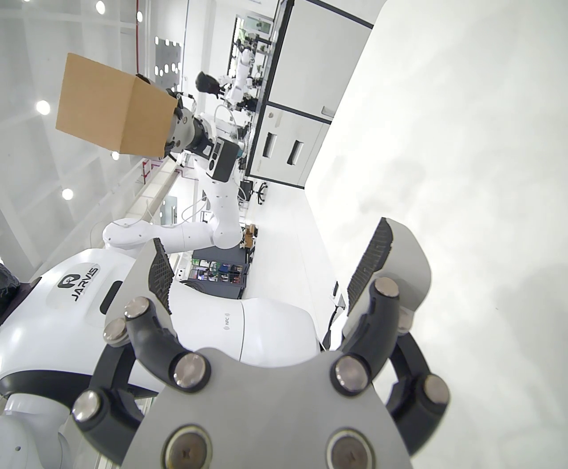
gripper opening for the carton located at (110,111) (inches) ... 3.2
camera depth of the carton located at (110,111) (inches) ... 8.5
